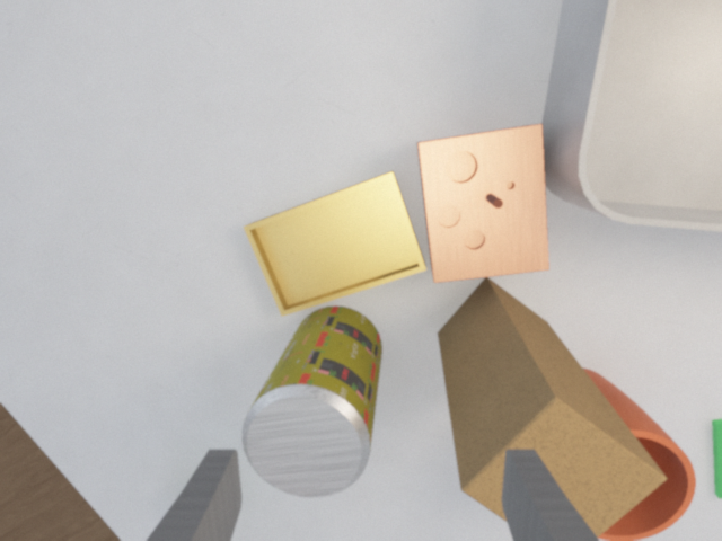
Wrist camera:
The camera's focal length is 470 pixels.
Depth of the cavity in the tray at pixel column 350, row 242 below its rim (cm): 1
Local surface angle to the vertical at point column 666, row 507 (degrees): 1
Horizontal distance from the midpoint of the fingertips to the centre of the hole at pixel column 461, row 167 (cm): 7
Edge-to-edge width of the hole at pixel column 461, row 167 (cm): 2
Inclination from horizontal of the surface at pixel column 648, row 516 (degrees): 89
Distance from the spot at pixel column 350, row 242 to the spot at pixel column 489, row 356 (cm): 13
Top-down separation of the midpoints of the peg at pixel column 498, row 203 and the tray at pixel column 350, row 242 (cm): 10
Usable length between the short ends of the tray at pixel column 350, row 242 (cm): 10
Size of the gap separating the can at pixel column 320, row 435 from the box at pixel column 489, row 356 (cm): 4
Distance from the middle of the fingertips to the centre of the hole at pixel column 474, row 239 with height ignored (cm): 5
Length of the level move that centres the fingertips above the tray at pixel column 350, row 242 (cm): 4
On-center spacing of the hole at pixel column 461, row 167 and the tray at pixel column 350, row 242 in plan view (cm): 10
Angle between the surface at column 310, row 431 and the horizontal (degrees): 0
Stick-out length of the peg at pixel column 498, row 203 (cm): 3
